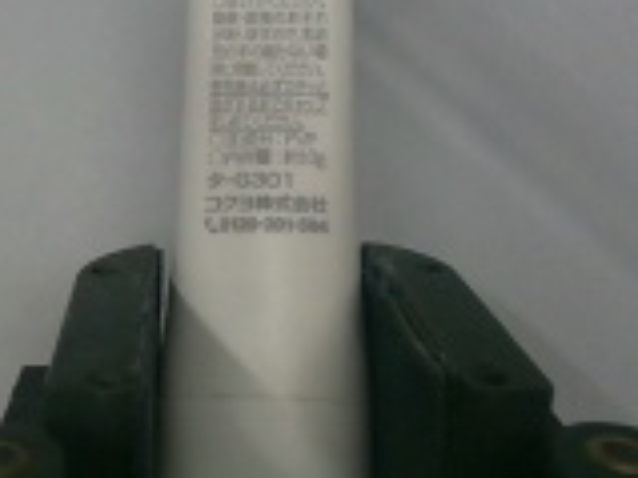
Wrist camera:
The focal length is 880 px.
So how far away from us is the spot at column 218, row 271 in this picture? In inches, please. Looks like 3.3 in.
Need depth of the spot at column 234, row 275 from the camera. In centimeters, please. It's 8.5 cm away.
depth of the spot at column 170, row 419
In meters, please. That's 0.084 m.
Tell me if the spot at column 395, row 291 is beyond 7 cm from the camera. yep
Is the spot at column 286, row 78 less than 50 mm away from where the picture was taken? nope
